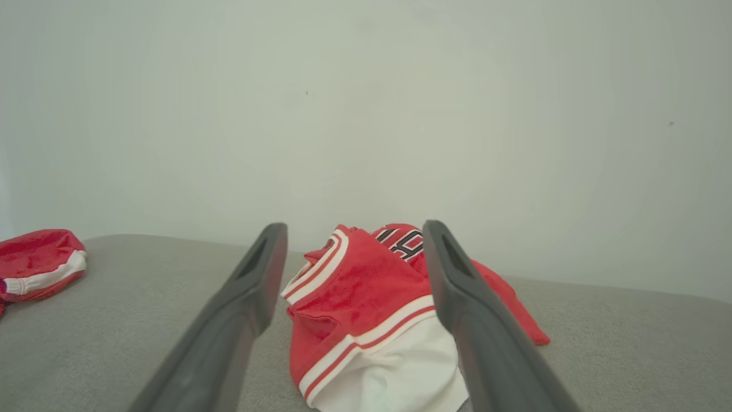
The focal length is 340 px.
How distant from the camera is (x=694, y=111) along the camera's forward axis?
1.582ft

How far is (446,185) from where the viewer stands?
23.81 inches

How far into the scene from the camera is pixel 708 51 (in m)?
0.461

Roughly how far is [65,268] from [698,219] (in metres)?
0.928

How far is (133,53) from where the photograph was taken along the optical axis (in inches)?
27.69

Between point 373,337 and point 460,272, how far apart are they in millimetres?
197

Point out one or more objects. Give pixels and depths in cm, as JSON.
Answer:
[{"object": "jersey", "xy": [367, 294], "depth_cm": 28.6}]

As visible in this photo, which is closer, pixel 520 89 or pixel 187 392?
pixel 187 392

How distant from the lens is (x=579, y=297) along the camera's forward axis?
0.414 meters

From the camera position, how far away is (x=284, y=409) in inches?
9.97

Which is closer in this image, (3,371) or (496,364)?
(496,364)

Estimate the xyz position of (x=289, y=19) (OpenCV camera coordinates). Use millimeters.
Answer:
(-133, -325, 604)

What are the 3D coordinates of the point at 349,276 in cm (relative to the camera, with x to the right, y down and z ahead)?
(-1.4, 6.2, 29.4)

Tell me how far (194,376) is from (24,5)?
1.128 metres

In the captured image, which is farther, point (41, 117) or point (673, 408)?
point (41, 117)

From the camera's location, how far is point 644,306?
1.287 ft

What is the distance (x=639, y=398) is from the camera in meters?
0.257

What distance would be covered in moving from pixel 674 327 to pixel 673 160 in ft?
0.946
